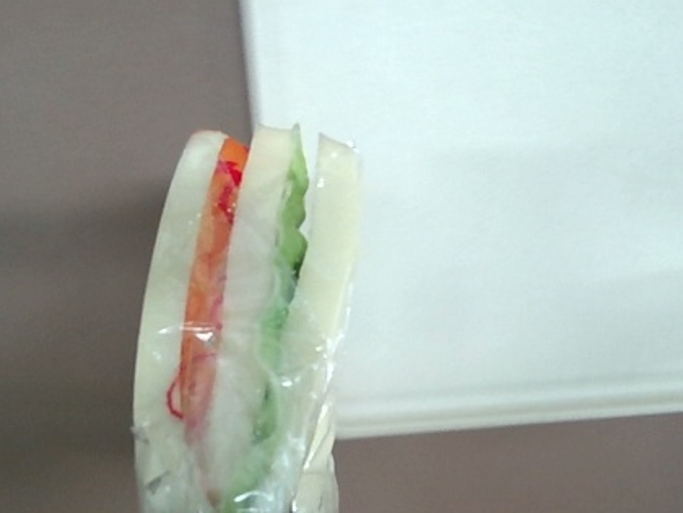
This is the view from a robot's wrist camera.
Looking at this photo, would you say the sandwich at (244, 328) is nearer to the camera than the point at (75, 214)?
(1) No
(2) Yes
2
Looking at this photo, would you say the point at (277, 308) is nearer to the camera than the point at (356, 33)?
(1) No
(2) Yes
2
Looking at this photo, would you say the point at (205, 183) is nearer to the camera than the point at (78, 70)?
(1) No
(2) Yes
2
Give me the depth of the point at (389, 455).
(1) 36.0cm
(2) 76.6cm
1
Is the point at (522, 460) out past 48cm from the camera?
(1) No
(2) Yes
1
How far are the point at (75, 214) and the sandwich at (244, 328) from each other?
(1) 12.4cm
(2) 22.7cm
2
